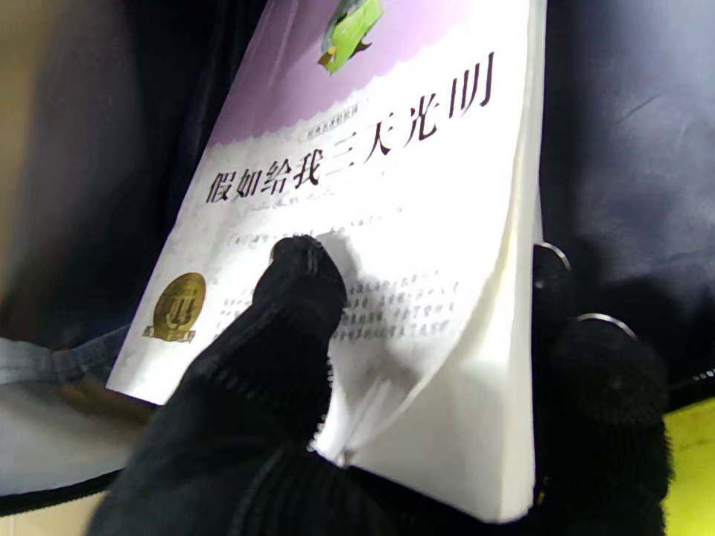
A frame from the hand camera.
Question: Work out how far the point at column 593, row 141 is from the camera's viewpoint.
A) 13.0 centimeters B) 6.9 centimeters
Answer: A)

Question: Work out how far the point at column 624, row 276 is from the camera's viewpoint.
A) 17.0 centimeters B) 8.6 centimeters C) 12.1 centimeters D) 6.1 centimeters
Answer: C)

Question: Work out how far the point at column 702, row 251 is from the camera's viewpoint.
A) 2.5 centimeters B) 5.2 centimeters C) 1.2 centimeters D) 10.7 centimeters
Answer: D)

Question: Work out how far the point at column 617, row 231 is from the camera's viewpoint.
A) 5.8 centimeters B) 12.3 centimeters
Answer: B)

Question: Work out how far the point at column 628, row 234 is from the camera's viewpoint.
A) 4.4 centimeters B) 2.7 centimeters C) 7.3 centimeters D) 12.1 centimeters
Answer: D)

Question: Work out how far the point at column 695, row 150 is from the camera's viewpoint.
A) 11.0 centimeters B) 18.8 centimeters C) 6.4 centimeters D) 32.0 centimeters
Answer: A)

